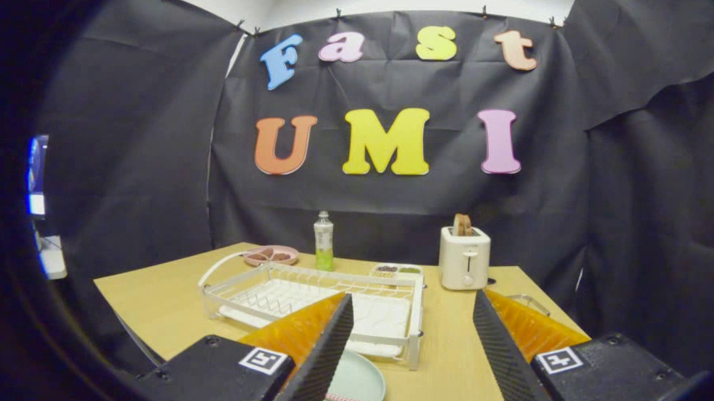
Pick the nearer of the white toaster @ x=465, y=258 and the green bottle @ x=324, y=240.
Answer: white toaster
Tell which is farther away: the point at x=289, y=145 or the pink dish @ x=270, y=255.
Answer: point at x=289, y=145
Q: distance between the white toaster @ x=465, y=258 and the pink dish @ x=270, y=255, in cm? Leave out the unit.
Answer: 66.4
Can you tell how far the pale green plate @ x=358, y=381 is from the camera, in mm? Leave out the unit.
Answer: 262
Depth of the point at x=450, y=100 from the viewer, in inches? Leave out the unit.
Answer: 36.3
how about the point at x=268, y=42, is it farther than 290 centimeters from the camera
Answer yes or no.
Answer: No
